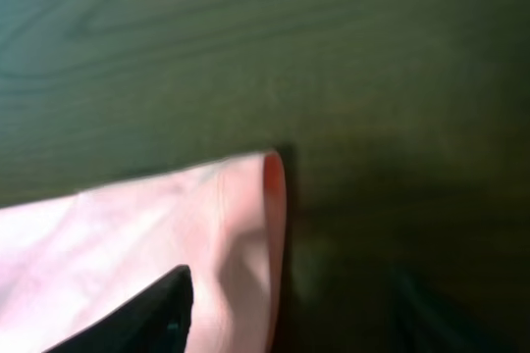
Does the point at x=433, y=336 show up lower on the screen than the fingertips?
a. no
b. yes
b. yes
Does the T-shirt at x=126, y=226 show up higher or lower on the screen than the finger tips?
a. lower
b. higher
b. higher
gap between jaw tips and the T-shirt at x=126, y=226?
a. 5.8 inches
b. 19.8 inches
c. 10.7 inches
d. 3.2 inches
d. 3.2 inches
